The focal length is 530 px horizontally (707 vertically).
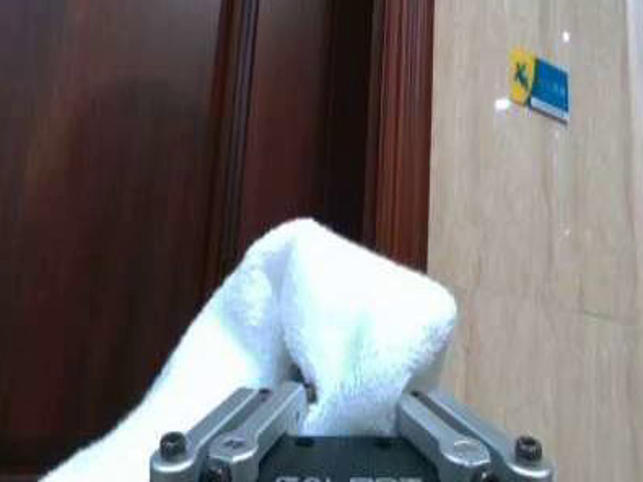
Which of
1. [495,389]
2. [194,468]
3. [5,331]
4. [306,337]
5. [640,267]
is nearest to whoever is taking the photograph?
[194,468]

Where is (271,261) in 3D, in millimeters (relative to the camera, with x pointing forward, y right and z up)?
(210, -20, -6)

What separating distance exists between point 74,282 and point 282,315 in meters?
0.433

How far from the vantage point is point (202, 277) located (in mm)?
622

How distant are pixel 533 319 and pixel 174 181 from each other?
48.6 cm

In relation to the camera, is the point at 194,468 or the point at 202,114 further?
the point at 202,114

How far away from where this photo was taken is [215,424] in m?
0.148

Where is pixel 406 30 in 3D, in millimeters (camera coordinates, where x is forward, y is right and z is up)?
(643, 103, 194)

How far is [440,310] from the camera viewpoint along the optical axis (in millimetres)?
179

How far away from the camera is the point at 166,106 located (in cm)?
61.5

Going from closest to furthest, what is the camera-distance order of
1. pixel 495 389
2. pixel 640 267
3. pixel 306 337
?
pixel 306 337
pixel 495 389
pixel 640 267

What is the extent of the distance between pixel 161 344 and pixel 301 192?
0.225m

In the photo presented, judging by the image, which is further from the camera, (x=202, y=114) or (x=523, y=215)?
(x=523, y=215)

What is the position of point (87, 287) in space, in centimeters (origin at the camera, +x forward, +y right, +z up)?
(56.0, -25.1, -3.7)

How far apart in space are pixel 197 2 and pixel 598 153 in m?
0.624

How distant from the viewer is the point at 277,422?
152mm

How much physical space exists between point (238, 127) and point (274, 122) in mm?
49

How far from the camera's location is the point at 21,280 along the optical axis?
20.87 inches

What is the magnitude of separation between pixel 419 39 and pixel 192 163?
0.975ft

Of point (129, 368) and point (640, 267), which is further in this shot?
point (640, 267)

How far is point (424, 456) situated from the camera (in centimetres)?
14.6

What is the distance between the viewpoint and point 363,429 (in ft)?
0.545

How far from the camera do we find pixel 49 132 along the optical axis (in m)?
0.550
